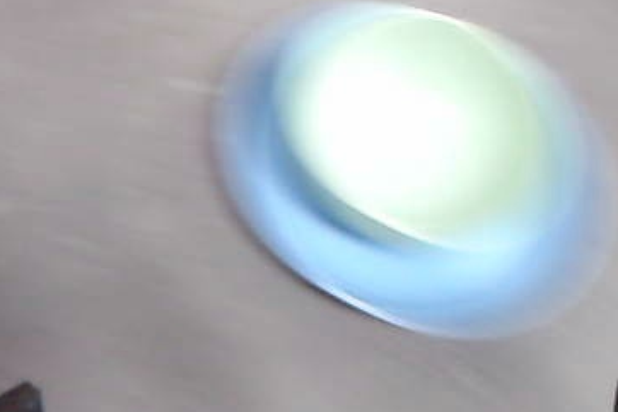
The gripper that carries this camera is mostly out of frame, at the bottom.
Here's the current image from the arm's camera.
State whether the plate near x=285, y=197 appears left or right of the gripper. Going by the photo, left.
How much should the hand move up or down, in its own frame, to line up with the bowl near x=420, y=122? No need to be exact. You'd move 1 inch down.
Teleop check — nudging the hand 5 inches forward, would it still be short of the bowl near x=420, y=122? Yes.
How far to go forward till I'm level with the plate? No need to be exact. That'd be 11 inches.
